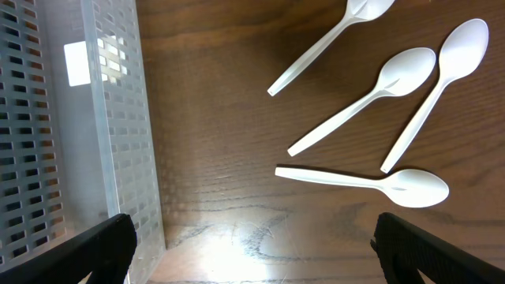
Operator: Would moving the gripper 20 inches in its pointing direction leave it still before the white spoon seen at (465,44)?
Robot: no
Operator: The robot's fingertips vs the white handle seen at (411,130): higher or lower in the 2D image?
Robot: In the 2D image, the robot's fingertips appear lower than the white handle seen at (411,130).
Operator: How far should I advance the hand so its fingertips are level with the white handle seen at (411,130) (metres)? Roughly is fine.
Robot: 0.16 metres more.
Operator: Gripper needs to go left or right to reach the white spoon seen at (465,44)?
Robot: Right, I think.
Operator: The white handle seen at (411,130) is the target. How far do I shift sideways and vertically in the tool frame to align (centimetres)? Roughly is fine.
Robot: Move 15 centimetres right and 2 centimetres down.
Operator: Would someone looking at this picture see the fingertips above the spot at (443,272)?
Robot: Yes.
